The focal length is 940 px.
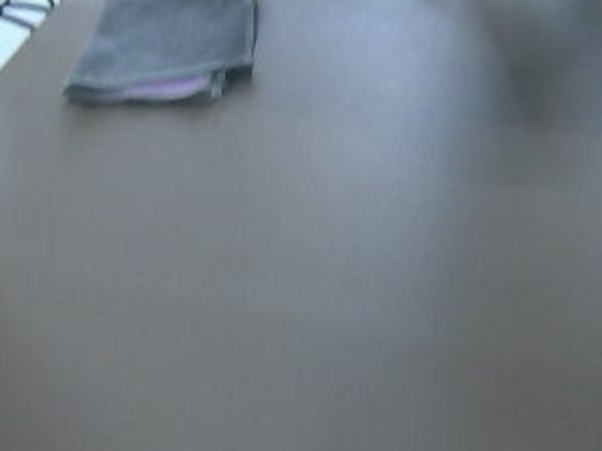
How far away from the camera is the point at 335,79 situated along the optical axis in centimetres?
60.7

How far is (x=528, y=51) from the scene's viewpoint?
0.58 meters

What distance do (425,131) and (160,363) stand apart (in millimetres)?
205

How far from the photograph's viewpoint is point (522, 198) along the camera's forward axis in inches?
19.79

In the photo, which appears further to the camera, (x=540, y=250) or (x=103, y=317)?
(x=103, y=317)

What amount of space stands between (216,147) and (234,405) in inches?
7.42

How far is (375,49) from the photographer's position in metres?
0.62

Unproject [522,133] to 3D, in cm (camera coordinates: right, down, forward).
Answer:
(12.8, -5.4, 53.6)

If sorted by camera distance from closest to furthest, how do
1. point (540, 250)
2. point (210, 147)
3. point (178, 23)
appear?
point (540, 250)
point (210, 147)
point (178, 23)

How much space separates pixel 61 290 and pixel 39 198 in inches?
3.22

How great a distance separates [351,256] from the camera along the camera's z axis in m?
0.50

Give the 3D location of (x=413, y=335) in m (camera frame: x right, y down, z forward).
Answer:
(0.056, 0.054, 0.459)

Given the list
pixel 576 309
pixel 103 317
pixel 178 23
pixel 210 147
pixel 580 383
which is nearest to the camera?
pixel 580 383

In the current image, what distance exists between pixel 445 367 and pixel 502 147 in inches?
5.97

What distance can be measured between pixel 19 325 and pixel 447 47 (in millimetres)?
310

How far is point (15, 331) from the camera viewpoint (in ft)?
1.71

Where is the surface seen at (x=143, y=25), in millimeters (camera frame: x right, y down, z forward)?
(-110, -142, 687)

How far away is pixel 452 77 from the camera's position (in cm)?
58.4

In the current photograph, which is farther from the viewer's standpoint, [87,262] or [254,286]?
[87,262]

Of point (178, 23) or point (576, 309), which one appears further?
point (178, 23)

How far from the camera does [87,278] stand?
1.760ft

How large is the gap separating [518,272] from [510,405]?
78 millimetres

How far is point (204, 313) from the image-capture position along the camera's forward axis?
500 mm
